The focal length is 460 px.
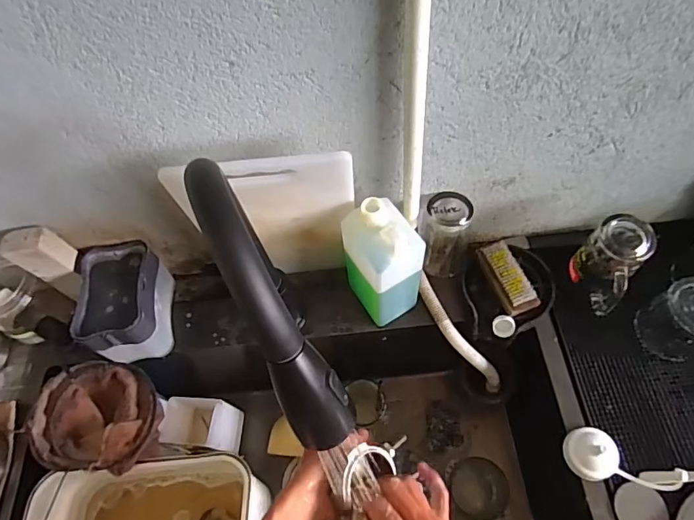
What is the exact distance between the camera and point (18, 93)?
0.421 m

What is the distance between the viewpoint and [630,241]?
1.915ft

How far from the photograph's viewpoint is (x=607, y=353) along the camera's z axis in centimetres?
63.7

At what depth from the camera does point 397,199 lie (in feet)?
1.968

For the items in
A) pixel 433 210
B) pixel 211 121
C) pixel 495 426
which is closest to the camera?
pixel 211 121

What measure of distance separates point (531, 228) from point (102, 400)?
2.208 ft

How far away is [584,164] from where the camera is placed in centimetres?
58.8

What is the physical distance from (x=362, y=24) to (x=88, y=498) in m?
0.750

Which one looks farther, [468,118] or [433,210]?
[433,210]

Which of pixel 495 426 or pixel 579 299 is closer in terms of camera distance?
pixel 579 299

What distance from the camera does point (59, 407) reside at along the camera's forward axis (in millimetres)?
641

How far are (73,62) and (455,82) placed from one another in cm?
34.6

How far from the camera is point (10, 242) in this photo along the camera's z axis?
588 mm

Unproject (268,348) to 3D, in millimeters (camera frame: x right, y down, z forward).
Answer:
(-53, 60, 316)

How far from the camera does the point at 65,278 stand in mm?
678

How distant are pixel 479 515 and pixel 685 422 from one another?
333 mm

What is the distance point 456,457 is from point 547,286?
0.322m

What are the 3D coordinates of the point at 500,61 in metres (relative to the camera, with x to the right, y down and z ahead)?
(0.147, -0.190, 0.435)

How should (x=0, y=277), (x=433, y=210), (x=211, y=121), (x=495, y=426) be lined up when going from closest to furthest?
(x=211, y=121) → (x=433, y=210) → (x=0, y=277) → (x=495, y=426)

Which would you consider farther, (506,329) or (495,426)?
(495,426)

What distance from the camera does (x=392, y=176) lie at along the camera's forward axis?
0.578m

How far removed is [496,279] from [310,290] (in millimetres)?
281

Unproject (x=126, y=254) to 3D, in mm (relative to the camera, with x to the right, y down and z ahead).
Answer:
(-306, -9, 651)
